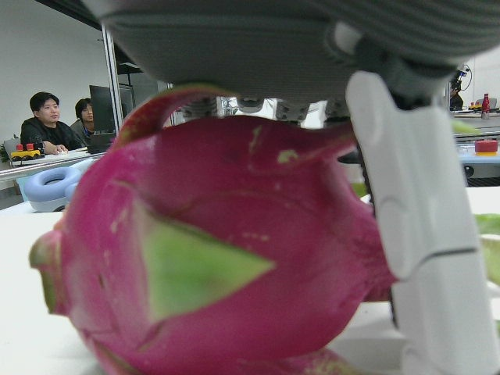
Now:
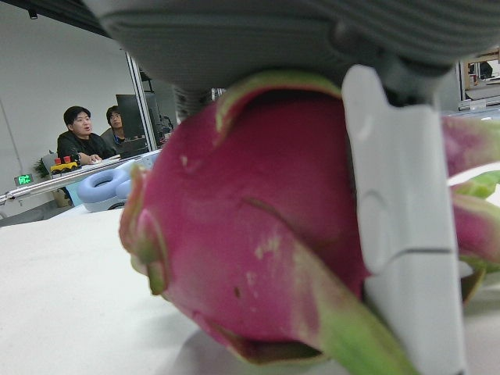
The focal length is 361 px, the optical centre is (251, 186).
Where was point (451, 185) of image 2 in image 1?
hidden
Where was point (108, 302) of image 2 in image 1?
[18, 329]
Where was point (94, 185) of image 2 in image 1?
[43, 182]
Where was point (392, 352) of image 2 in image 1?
out of view
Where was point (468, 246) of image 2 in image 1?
hidden
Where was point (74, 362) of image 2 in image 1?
out of view
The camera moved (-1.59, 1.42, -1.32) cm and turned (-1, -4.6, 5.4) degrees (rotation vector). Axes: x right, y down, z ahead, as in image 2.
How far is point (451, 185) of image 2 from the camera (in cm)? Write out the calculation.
Match in image 1: hidden, so can't triangulate
Depth ≈ 17.5 cm
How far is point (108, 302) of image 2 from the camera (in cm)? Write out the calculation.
Match in image 1: (18, 329)
Lens distortion: small
Without the rotation = (18, 329) rotated by (1, 4.6, -5.4) degrees = (72, 334)
Parallax in x = 72 − 108 = -36 px
Pixels from centre = 72 − 251 = -179 px
Depth = (focal length × move right − pixels from centre × move ahead) / parallax = (361 × (-1.59) − (-179) × (-1.32)) / (-36) = (-573.99 − 236.28) / (-36) = -810.27 / (-36) = 22.5 cm
